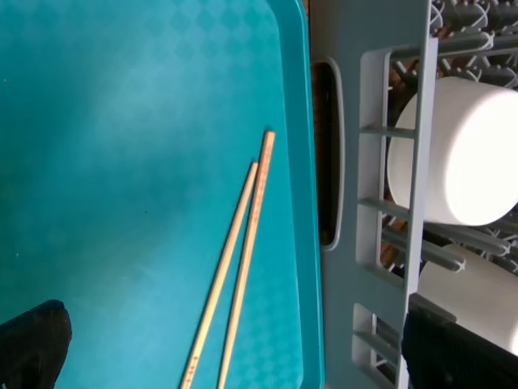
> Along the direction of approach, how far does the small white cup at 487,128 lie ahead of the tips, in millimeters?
156 millimeters.
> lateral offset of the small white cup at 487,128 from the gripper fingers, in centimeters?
Right by 16.6 centimeters.
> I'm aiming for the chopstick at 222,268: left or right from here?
Left.
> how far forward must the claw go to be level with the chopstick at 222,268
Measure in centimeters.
16.1 centimeters.
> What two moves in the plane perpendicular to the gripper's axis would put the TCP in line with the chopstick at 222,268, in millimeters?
Left by 12 millimeters, down by 108 millimeters.
